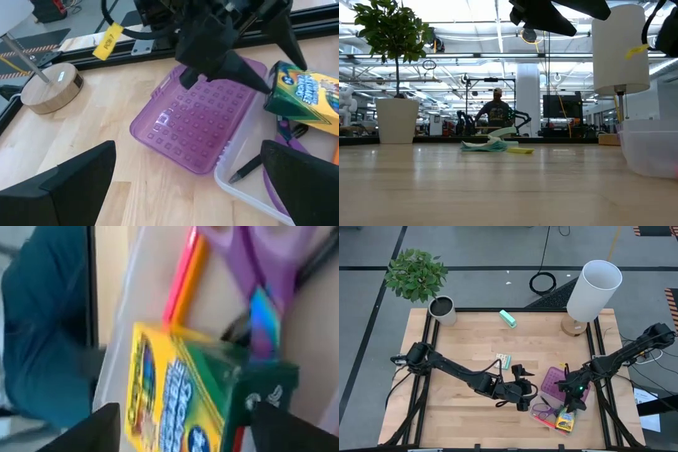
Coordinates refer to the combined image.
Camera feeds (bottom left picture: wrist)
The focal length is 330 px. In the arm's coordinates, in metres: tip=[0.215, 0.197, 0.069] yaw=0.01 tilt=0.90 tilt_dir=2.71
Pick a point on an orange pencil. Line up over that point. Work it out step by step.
Orange pencil: at (195, 258)
Where the gripper would land: (214, 408)
Gap right in the picture ≈ -0.055 m
Gap up in the picture ≈ 0.077 m
Picture right, in the arm's axes = (cos(yaw), sin(yaw)) = (cos(0.01), sin(0.01)) = (1.000, 0.010)
Picture up, in the arm's axes = (-sin(yaw), cos(yaw)) = (-0.010, 1.000)
Move = gap right · picture right + gap up · picture up = -0.055 · (1.000, 0.010) + 0.077 · (-0.010, 1.000) = (-0.056, 0.076) m
Goal = tip + move = (0.215, 0.197) + (-0.056, 0.076) = (0.159, 0.273) m
Length of the move = √((-0.056)² + 0.076²) = 0.094 m
Lined up before the move (within 0.02 m)? 0.094 ≥ 0.02, so no
